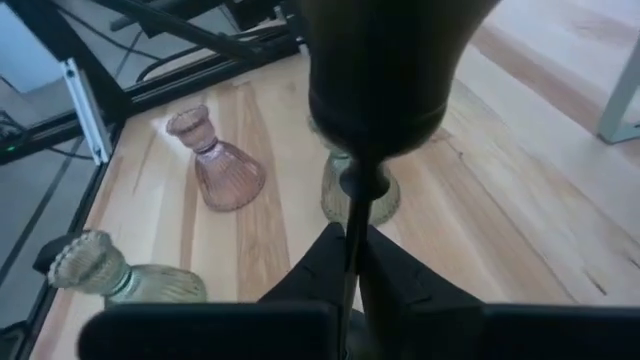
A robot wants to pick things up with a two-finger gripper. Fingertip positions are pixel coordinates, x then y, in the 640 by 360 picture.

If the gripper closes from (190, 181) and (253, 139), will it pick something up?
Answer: No

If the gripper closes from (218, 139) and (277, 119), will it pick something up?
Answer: No

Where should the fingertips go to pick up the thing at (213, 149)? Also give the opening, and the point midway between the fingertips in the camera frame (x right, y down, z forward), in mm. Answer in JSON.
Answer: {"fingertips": [[178, 168], [236, 126]], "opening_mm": 63, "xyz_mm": [-101, -32, 290]}

